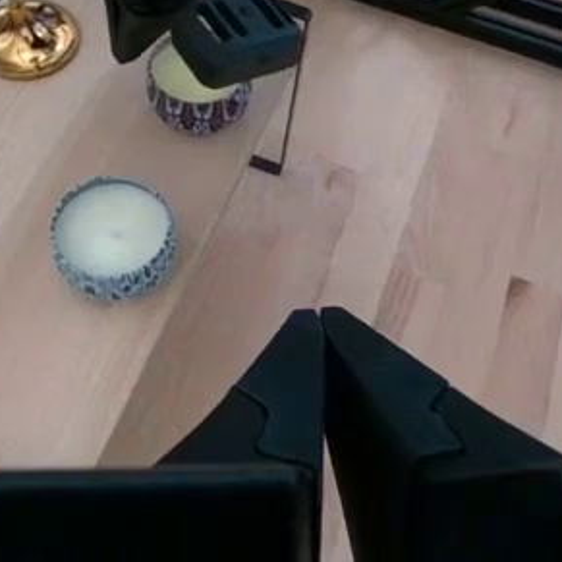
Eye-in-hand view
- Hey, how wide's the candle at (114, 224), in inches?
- Roughly 2.4 in.
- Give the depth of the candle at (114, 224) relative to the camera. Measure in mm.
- Roughly 313 mm.
